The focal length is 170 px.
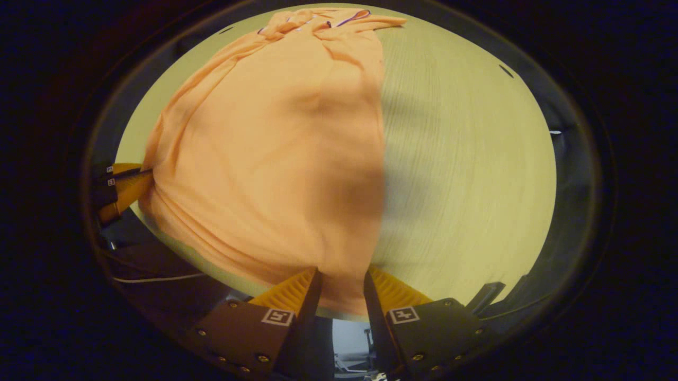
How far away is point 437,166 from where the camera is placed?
125 mm

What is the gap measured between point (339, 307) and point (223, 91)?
28.0 centimetres

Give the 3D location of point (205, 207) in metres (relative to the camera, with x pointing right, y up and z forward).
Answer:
(-0.125, -0.013, 0.120)

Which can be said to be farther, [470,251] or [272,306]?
[470,251]

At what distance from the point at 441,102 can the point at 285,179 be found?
0.171 m

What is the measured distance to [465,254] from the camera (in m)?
0.126

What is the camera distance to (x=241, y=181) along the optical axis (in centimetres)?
12.0

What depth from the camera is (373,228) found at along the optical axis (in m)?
0.126

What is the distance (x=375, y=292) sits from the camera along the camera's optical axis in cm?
9.3

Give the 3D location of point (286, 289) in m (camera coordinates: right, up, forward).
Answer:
(-0.036, -0.073, 0.095)

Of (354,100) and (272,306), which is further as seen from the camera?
(354,100)

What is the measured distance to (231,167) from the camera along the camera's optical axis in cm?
12.0

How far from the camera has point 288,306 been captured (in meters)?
0.075

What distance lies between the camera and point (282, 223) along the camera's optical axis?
4.81 inches

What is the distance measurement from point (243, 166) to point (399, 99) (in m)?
0.151

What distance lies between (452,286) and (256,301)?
0.183 m

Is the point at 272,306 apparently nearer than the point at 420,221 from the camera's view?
Yes

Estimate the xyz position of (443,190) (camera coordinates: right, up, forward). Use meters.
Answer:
(0.087, 0.005, 0.125)

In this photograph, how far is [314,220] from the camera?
12.2 cm

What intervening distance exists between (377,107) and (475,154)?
0.110 metres

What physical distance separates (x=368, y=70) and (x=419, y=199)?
0.142 m
